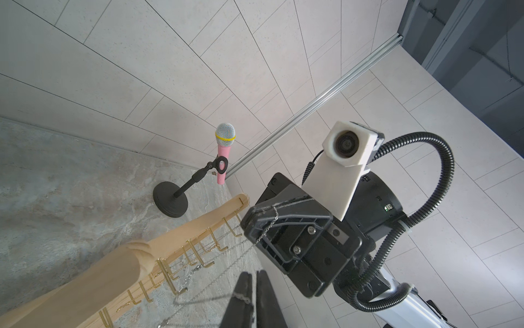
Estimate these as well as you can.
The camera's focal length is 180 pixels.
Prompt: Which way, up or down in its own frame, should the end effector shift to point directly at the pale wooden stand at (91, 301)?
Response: down

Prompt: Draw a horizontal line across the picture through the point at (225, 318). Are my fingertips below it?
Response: no

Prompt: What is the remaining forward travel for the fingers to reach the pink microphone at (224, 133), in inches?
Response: 14.4 inches

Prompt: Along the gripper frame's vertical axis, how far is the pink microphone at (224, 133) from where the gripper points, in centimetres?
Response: 3.4 centimetres down

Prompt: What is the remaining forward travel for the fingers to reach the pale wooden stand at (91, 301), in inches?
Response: 0.7 inches

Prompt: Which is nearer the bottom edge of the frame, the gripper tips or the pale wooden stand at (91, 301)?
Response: the pale wooden stand at (91, 301)

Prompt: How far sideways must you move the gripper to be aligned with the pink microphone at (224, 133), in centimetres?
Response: 7.2 centimetres left

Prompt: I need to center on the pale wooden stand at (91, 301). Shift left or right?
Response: left

